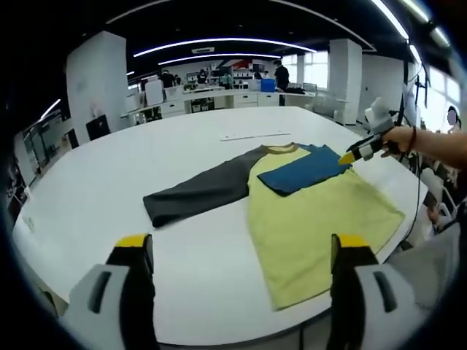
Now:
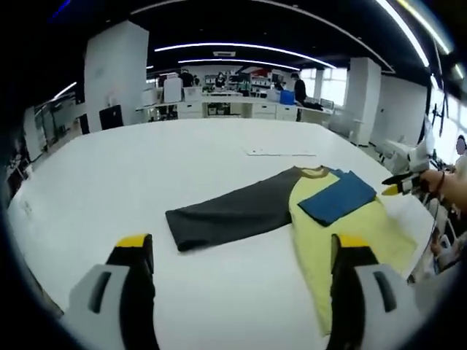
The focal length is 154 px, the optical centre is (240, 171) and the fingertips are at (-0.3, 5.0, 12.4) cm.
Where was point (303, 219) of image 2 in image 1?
[261, 189]
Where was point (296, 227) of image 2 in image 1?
[251, 197]
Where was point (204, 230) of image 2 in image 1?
[174, 207]
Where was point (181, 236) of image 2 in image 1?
[155, 214]
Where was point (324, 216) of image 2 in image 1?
[283, 187]
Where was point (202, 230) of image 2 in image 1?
[172, 207]
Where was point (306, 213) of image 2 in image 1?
[265, 184]
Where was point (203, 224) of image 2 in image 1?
[174, 202]
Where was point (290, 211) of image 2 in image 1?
[248, 183]
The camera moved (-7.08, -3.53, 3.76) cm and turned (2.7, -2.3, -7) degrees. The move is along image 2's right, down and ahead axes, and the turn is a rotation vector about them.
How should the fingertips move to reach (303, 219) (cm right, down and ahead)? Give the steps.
In image 1: (261, 189)
Lens distortion: too large to triangulate
Estimated depth ≈ 29.3 cm
Right of the camera ≈ 13.3 cm
Down from the camera ≈ 9.9 cm
Offset = (right, down, depth) − fingertips = (13.3, 9.9, 29.3) − (-0.3, 5.0, 12.4) = (13.6, 4.9, 16.9) cm
If I closed now, would that point be between the fingertips? no
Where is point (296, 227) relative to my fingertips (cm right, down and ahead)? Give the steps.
In image 1: (251, 197)
Lens distortion: too large to triangulate
Estimated depth ≈ 27.2 cm
Right of the camera ≈ 10.9 cm
Down from the camera ≈ 10.9 cm
Offset = (right, down, depth) − fingertips = (10.9, 10.9, 27.2) − (-0.3, 5.0, 12.4) = (11.2, 5.9, 14.8) cm
If I closed now, would that point be between the fingertips? no
